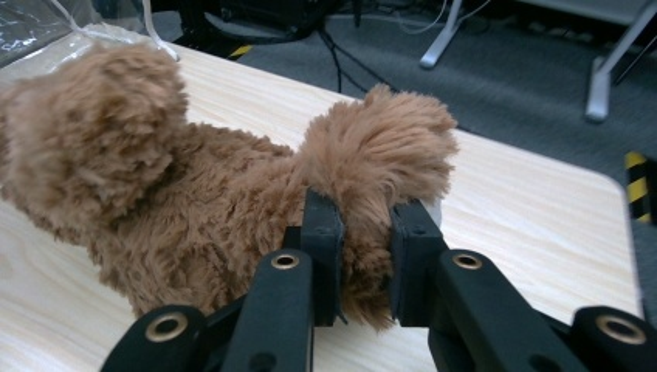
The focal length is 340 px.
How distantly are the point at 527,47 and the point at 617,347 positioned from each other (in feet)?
7.09

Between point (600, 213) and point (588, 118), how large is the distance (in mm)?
1395

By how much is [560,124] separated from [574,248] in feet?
4.45

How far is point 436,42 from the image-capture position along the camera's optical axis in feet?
5.60

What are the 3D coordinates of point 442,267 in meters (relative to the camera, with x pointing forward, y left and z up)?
(0.071, -0.024, -0.017)

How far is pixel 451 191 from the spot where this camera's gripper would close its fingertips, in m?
0.28

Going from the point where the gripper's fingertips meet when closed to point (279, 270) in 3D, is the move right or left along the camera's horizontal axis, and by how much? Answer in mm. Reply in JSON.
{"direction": "left", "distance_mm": 19}

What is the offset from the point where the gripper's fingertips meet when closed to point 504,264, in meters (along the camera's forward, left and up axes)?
(0.197, -0.154, -0.066)

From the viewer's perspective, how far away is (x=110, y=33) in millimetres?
542

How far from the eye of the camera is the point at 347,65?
1.63m

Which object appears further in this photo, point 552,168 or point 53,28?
point 53,28

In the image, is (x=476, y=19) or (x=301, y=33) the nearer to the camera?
(x=301, y=33)

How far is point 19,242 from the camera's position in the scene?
30.9 centimetres

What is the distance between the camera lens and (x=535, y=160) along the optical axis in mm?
394

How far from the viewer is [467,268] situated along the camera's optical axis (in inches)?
2.73

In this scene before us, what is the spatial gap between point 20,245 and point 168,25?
6.068 ft

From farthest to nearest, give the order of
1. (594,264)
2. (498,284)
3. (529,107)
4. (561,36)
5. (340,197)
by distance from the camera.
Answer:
(561,36)
(529,107)
(594,264)
(340,197)
(498,284)

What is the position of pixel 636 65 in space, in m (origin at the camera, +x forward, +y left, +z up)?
(1.701, -1.564, 0.608)

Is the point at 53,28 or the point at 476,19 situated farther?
the point at 476,19

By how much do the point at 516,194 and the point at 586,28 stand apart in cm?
205.9

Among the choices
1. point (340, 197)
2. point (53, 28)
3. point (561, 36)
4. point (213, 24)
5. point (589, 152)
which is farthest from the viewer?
point (561, 36)

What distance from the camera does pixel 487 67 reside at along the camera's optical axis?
1.66 m

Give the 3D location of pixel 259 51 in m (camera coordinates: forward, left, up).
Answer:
(1.680, 0.341, 0.668)

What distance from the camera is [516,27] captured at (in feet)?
6.31

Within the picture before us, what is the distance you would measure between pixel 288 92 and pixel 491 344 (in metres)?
0.45

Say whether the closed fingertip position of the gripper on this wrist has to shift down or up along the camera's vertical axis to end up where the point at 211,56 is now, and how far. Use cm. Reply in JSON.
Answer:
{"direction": "up", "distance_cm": 20.2}

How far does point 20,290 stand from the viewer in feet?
0.92
